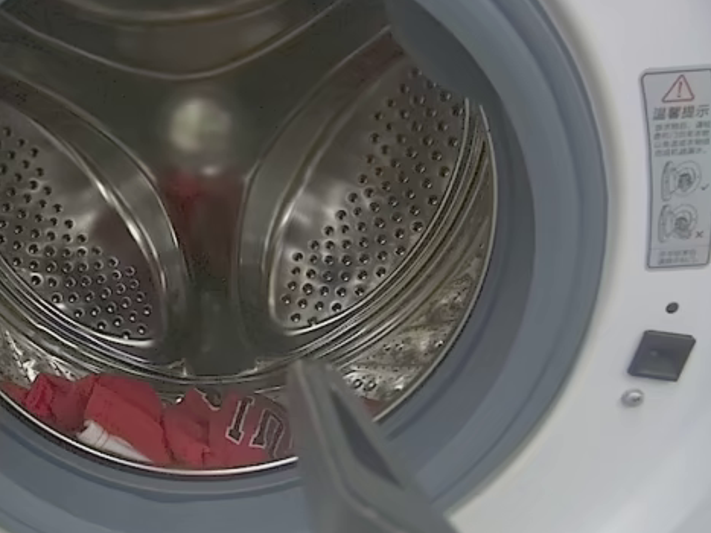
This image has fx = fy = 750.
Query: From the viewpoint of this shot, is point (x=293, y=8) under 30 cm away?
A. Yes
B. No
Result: B. No
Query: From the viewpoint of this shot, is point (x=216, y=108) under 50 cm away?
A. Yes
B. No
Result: B. No
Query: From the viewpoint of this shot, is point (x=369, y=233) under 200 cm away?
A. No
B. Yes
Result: B. Yes
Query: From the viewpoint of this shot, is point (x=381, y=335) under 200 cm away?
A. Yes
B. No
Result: A. Yes
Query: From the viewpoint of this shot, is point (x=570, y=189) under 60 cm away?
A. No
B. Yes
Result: B. Yes
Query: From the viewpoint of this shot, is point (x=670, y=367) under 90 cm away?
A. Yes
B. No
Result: A. Yes
